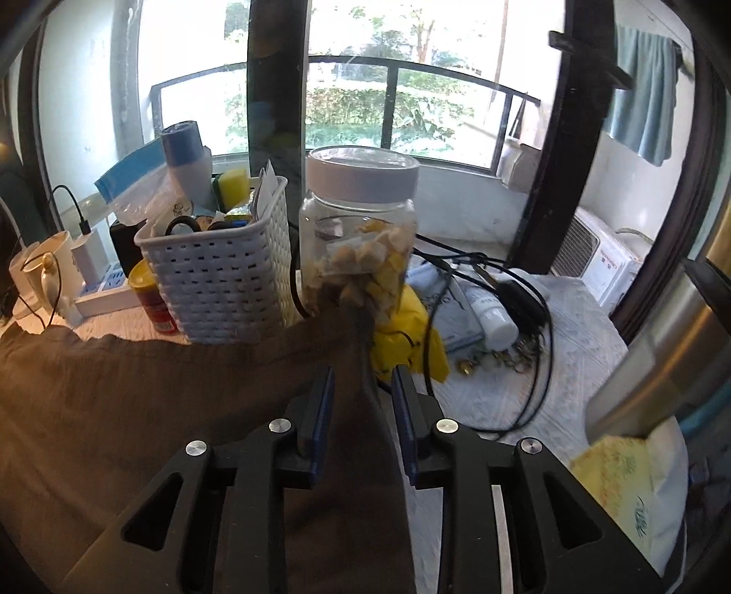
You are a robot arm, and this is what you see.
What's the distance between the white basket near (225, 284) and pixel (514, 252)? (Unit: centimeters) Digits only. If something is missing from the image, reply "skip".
34.2
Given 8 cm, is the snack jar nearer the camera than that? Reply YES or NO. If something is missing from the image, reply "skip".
NO.
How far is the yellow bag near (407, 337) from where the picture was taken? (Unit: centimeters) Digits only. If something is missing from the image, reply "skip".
18.8
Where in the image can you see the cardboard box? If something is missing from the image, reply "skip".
skip
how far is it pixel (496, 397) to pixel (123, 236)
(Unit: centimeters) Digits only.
37.4
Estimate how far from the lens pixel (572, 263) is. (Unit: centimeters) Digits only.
146.6
